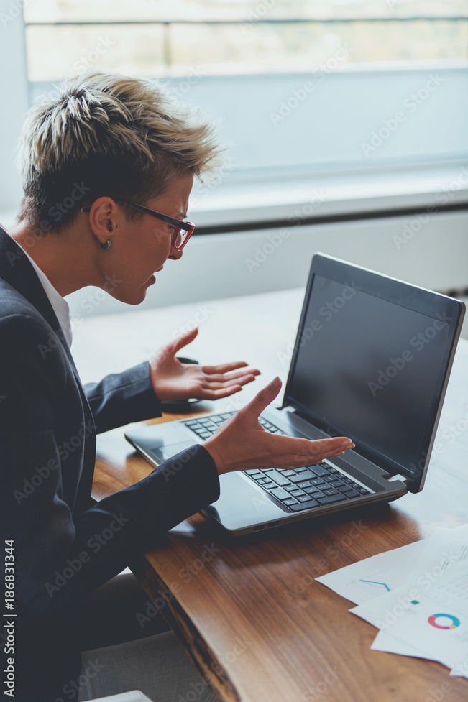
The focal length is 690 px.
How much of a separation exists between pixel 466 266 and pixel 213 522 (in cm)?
232

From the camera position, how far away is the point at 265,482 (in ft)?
3.34

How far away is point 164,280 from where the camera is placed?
2.35m

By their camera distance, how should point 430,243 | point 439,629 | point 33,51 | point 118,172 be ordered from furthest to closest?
point 430,243
point 33,51
point 118,172
point 439,629

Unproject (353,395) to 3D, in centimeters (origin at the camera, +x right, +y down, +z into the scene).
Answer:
(19, 7, 112)

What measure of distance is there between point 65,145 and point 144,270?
24cm

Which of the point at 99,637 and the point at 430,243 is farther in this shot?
the point at 430,243

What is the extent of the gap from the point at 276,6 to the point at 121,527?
2508 mm

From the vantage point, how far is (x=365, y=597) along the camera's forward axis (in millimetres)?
798

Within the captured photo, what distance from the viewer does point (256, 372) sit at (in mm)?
1360

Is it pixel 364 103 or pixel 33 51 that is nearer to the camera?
pixel 33 51

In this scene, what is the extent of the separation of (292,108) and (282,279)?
81cm

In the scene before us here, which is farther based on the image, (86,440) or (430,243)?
(430,243)

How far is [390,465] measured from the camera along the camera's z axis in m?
1.03

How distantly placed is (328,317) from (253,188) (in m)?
1.70

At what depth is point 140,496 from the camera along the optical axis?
2.97 feet

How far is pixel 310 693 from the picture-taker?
2.18 ft

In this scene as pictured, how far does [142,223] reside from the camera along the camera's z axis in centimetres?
106

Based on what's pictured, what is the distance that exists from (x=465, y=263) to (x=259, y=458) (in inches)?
88.6

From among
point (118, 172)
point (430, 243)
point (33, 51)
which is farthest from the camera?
point (430, 243)

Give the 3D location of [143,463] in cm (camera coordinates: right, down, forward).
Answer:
(-15, 19, 116)

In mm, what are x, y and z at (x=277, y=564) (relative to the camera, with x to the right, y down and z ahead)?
(55, 268, 868)

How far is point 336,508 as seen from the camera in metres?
0.95
